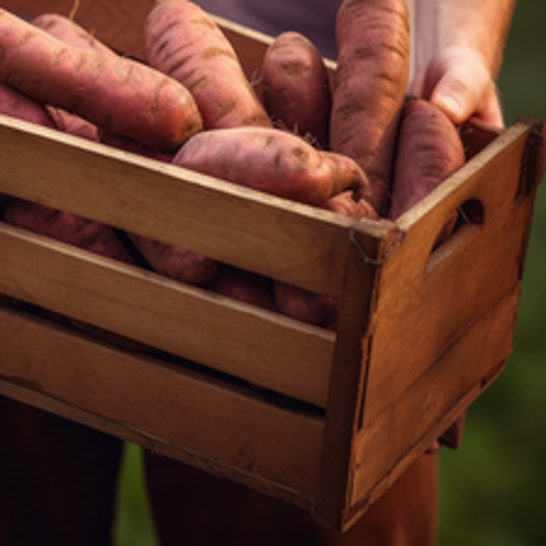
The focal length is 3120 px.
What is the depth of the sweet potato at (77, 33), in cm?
193.4
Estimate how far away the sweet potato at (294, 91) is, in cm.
189.3
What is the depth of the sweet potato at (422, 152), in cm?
184.9
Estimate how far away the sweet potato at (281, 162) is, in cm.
178.7
